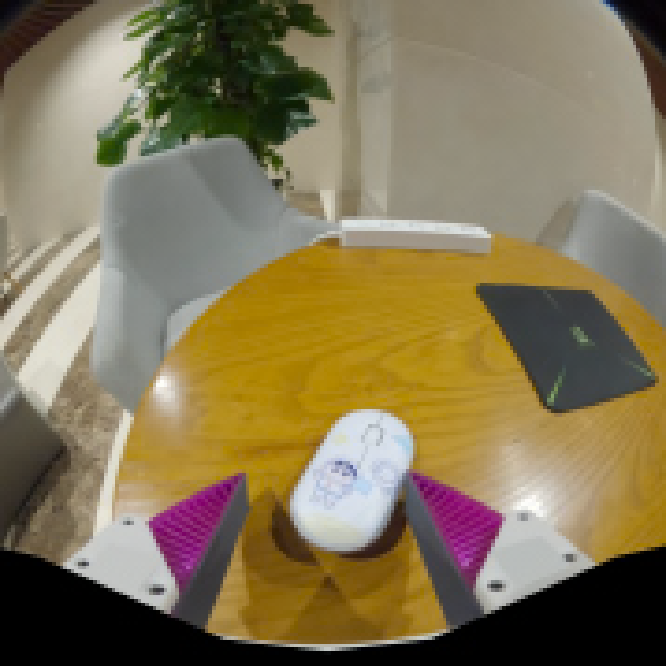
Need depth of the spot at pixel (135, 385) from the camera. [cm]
52.1

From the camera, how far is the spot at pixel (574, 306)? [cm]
36.2

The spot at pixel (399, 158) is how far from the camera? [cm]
79.2

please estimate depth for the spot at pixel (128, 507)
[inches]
6.7

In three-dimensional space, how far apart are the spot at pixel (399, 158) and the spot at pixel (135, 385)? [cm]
84.1

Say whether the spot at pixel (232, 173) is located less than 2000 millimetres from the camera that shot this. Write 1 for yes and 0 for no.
1

